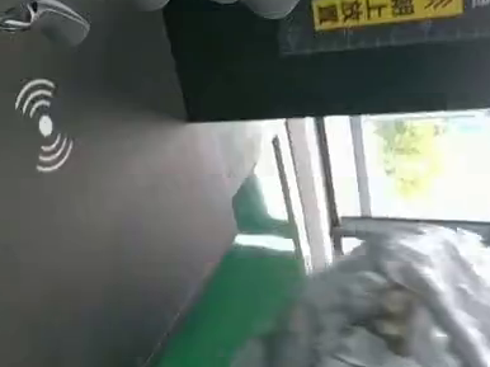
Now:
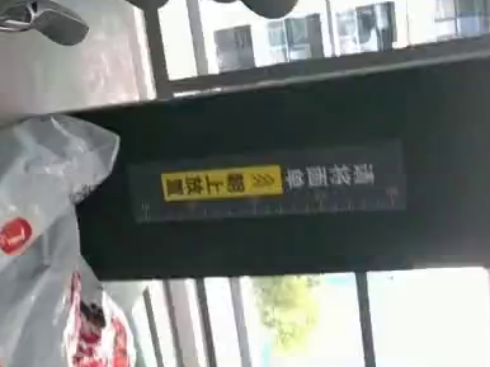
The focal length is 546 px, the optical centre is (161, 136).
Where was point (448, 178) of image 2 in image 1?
out of view
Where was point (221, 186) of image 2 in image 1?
[384, 9]
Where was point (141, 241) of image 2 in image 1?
[288, 78]
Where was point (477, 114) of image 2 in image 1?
out of view
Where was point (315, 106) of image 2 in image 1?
out of view
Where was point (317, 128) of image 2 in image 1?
out of view
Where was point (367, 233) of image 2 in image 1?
out of view
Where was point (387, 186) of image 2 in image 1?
out of view
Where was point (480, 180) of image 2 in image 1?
out of view
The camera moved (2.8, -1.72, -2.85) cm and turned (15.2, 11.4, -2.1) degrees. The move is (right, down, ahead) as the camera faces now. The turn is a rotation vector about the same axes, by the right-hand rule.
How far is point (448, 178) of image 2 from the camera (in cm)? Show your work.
In image 1: out of view, so can't triangulate
Depth by eye: about 36.2 cm
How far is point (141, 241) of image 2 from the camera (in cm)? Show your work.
In image 1: (288, 78)
Lens distortion: small
Corrected for the turn = (288, 78) rotated by (-15.2, -11.4, 2.1) degrees = (176, 227)
Shift in x = 176 - 141 = 35 px
Pixels from centre = 176 - 161 = 15 px
Depth = (focal length * move right - pixels from centre * move ahead) / shift = (546 * 2.8 - 15 * (-2.85)) / 35 = (1528.8 - (-42.75)) / 35 = 1571.55 / 35 = 44.9 cm
